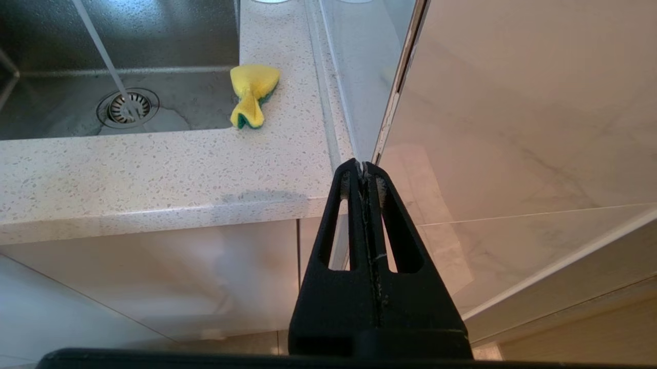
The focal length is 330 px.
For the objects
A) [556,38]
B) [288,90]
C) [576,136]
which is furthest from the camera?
[288,90]

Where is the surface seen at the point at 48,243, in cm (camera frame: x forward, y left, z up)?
(32.1, 27.8, -5.7)

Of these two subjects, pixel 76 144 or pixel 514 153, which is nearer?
pixel 514 153

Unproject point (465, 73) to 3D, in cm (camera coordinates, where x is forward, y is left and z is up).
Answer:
(17.2, -7.0, 5.9)

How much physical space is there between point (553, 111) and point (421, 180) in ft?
0.310

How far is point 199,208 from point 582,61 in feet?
0.964

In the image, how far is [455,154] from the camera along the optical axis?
22.8 centimetres

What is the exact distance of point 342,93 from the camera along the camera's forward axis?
0.334 metres

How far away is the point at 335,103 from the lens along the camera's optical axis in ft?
1.091

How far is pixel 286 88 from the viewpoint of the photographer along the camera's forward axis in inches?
15.47

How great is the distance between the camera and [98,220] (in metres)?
0.291

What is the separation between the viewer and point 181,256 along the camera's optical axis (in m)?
0.381

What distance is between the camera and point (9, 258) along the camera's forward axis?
0.334 meters

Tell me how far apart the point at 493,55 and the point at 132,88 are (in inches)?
28.17

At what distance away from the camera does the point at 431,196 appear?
275mm

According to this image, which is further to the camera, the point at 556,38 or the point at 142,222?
the point at 142,222

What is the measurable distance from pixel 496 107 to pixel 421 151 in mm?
53
